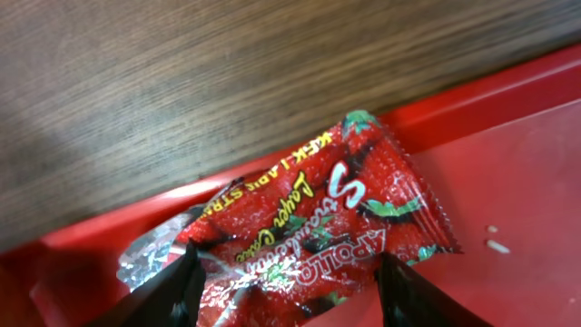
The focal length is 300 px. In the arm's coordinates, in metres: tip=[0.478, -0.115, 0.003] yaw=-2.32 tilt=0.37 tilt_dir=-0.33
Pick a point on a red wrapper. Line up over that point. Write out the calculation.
Red wrapper: at (291, 234)
Going straight down, the gripper lands at: (288, 268)
Gap right in the picture ~ 0.003 m
Gap up in the picture ~ 0.016 m
Picture right, in the arm's axes = (cos(yaw), sin(yaw)) = (cos(-2.32), sin(-2.32)) = (-0.681, -0.732)
Picture up, in the arm's axes = (-sin(yaw), cos(yaw)) = (0.732, -0.681)
Move = gap right * picture right + gap up * picture up = 0.003 * (-0.681, -0.732) + 0.016 * (0.732, -0.681) = (0.010, -0.013) m
Target = tip + move = (0.478, -0.115) + (0.010, -0.013) = (0.488, -0.128) m
Distance to move = sqrt(0.010**2 + (-0.013)**2) = 0.016 m
Lined up to begin with (within 0.02 m)? 0.016 < 0.02, so yes
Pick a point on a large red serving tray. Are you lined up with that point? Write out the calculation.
Large red serving tray: at (491, 134)
Going straight down, the gripper lands at: (288, 268)
Gap right in the picture ~ 0.062 m
Gap up in the picture ~ 0.044 m
Picture right, in the arm's axes = (cos(yaw), sin(yaw)) = (cos(-2.32), sin(-2.32)) = (-0.681, -0.732)
Picture up, in the arm's axes = (-sin(yaw), cos(yaw)) = (0.732, -0.681)
Move = gap right * picture right + gap up * picture up = 0.062 * (-0.681, -0.732) + 0.044 * (0.732, -0.681) = (-0.010, -0.075) m
Target = tip + move = (0.478, -0.115) + (-0.010, -0.075) = (0.468, -0.190) m
Distance to move = sqrt((-0.010)**2 + (-0.075)**2) = 0.076 m
Lined up (within 0.02 m)? 0.076 >= 0.02, so no
